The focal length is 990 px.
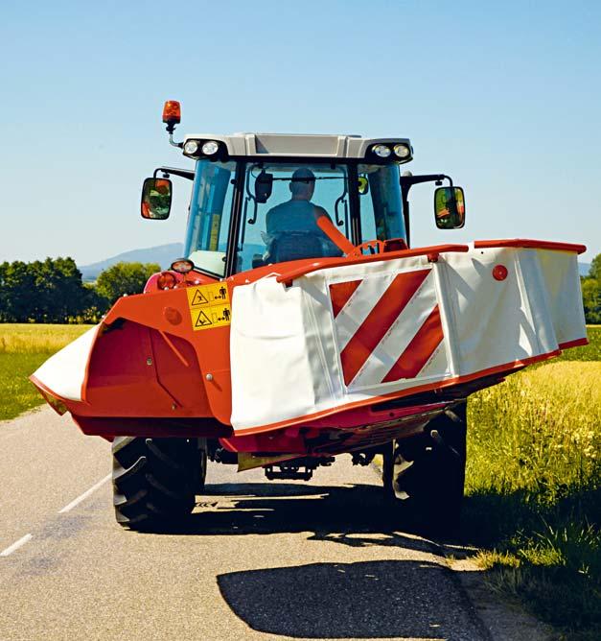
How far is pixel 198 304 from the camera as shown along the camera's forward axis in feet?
18.5

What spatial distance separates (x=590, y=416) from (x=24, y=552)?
5.19 metres

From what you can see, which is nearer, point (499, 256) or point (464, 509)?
point (499, 256)

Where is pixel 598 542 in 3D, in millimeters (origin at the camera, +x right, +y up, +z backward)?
(1961, -1460, -6504)

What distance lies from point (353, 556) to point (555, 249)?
8.57 feet

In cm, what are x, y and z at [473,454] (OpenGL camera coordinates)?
(184, -143, -1054)

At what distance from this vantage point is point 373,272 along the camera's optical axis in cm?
484

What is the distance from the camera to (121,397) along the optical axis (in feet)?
19.8

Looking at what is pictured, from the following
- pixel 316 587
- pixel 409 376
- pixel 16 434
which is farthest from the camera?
pixel 16 434

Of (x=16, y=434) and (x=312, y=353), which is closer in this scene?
(x=312, y=353)

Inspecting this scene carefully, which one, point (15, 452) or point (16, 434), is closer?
point (15, 452)

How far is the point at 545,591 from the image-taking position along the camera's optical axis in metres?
5.57

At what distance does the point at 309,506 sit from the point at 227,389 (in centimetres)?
343

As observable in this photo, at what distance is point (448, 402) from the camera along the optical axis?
544 centimetres

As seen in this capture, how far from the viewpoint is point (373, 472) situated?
34.9 feet

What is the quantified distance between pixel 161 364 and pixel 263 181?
6.23 ft

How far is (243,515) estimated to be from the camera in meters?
8.26

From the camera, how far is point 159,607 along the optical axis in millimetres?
5449

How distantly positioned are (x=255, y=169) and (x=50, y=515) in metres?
3.32

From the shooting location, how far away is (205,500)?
9070 millimetres

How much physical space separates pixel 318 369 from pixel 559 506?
12.1 feet

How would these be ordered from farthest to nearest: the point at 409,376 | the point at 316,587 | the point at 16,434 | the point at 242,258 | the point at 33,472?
the point at 16,434, the point at 33,472, the point at 242,258, the point at 316,587, the point at 409,376

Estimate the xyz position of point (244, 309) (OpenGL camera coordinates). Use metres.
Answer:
(-0.29, 0.06, -5.24)
